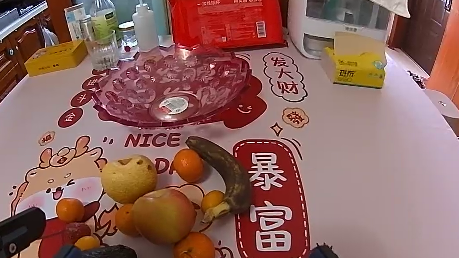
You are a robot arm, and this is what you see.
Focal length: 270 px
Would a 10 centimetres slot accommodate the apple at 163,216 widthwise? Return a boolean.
true
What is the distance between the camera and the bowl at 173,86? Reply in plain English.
It's roughly 54.1 centimetres from the lens.
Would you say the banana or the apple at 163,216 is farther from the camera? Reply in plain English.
The banana, by depth.
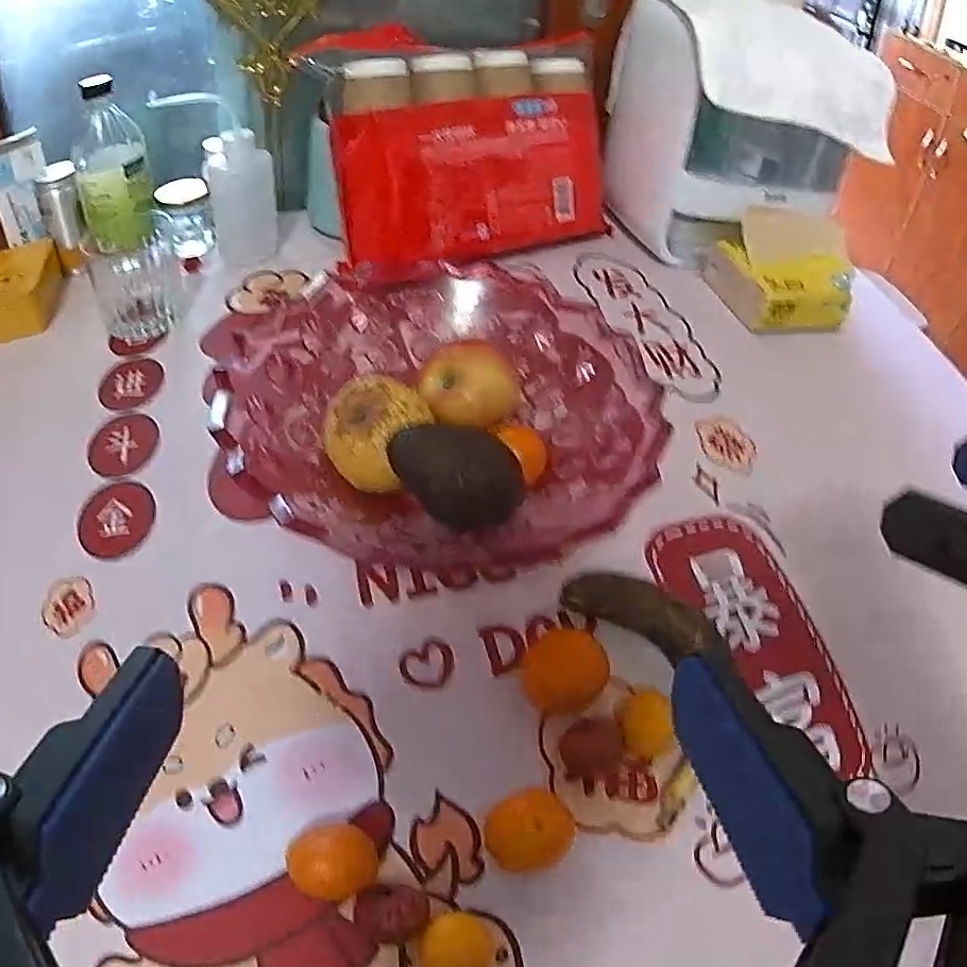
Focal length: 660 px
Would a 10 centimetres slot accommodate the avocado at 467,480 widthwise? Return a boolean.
true
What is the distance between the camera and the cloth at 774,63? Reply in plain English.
It's roughly 44.4 centimetres from the lens.
